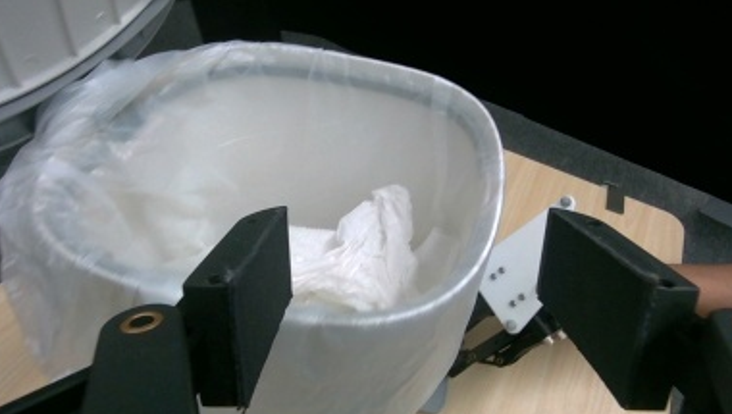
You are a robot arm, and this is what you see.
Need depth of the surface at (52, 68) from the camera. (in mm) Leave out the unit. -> 195
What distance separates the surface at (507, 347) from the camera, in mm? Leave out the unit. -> 318
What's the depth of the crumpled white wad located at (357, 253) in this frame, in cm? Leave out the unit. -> 27.4
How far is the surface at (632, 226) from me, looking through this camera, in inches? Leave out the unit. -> 19.6
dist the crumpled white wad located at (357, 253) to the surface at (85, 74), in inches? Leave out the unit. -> 6.9
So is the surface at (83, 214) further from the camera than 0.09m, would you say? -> Yes
